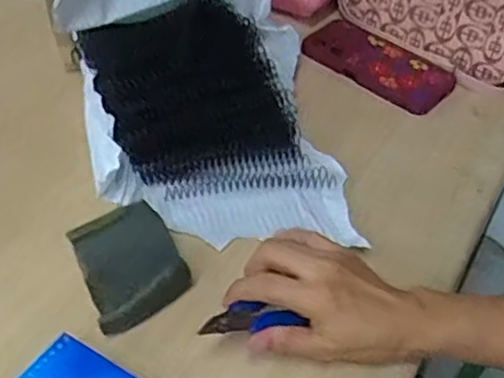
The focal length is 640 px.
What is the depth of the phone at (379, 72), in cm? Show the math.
Edge pixels: (310, 33), (444, 99)
Real span across the line of sight ~ 16.1 cm
Span in the image = sqrt((444 - 310)**2 + (99 - 33)**2) = 149 px
Distance from the camera = focal length * real span / span in the image = 640 * 16.1 / 149 = 69.2 cm
